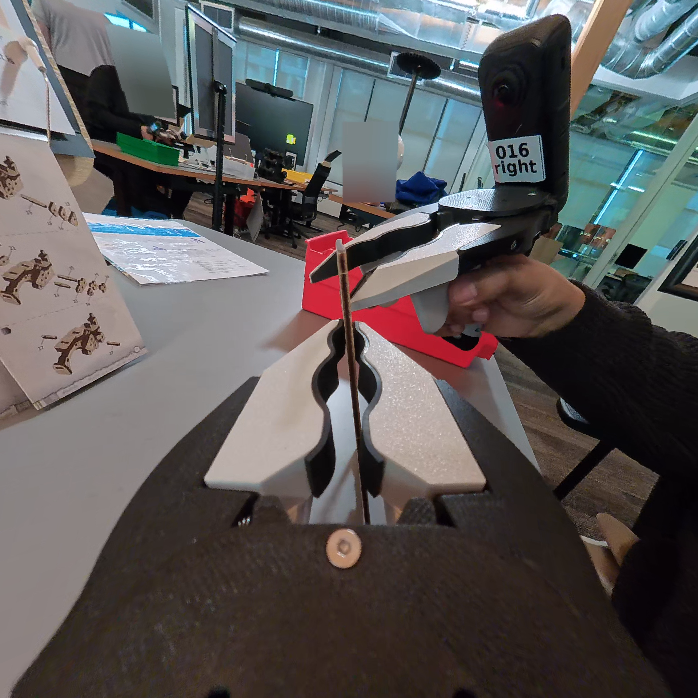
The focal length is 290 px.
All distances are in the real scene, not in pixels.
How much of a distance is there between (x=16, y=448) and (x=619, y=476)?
2.125 m

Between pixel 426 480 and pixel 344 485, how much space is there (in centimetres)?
16.5

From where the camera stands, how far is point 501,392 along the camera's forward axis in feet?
1.302

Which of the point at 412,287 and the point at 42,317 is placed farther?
the point at 42,317

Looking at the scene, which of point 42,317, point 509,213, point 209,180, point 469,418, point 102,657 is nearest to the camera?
point 102,657

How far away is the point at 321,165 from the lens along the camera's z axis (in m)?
3.347

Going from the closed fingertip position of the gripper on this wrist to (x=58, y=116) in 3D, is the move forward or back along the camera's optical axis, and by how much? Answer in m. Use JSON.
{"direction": "forward", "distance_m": 0.084}

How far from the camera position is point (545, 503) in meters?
0.061

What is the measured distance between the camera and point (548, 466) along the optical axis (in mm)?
1404

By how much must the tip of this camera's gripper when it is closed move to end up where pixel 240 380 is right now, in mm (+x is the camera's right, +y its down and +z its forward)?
(-104, 44, 127)

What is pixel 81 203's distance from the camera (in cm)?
202.3

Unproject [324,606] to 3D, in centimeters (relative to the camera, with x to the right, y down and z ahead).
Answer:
(-0.4, 3.8, 4.4)

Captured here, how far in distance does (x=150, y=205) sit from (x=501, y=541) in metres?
2.912

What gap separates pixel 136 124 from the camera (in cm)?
204.0

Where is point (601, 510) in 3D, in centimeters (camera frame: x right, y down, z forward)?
(107.6, 69.1, 124.9)

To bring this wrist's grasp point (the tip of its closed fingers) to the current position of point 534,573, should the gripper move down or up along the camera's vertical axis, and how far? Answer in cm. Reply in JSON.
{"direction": "down", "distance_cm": 5.1}

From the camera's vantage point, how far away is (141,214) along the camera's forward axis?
2220mm

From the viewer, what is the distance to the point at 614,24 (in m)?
1.865

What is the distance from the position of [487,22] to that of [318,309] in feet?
15.997

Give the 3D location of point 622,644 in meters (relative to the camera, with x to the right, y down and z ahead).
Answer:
(0.040, 0.044, 0.043)

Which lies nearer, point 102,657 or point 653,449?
point 102,657

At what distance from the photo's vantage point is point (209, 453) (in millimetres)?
71

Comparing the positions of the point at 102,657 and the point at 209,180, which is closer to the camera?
the point at 102,657

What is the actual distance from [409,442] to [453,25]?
224.14 inches

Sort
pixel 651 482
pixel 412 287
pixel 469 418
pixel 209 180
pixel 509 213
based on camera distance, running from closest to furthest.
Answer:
pixel 469 418 → pixel 412 287 → pixel 509 213 → pixel 651 482 → pixel 209 180

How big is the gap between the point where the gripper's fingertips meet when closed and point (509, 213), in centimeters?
12.1
